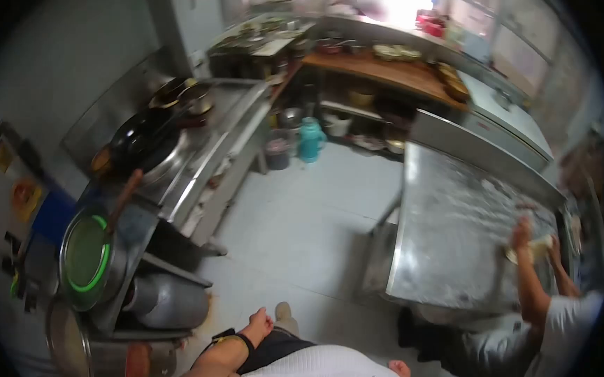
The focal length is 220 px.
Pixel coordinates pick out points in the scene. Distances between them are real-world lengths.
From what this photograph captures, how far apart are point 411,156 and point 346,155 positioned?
107.3cm

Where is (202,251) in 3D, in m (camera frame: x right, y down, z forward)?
(-0.635, 0.407, 1.235)

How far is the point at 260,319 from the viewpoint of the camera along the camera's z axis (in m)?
0.505

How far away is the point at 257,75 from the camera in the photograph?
1.180m

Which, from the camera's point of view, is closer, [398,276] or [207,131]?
[398,276]

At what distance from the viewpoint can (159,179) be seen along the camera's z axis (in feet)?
2.525

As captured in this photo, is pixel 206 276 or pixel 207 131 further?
pixel 206 276

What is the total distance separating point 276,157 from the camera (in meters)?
1.596

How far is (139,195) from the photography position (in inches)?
26.48

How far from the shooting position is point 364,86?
1.450 m

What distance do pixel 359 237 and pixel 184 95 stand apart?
1.300 metres

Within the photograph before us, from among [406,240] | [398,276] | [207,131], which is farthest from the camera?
[207,131]

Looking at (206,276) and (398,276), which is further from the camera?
(206,276)

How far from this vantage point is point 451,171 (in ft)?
2.283

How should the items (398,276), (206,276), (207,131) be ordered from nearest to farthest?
(398,276) → (207,131) → (206,276)

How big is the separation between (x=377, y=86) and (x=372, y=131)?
15.36 inches

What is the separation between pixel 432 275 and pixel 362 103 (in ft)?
4.509

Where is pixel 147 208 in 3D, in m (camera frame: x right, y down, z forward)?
(-0.569, 0.071, 0.644)

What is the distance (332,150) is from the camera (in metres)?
1.769

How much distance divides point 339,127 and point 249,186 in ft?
2.769

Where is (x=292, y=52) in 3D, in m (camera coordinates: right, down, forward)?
(-0.067, -1.206, 1.635)

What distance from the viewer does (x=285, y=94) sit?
180.9 centimetres

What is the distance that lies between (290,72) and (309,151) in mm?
706
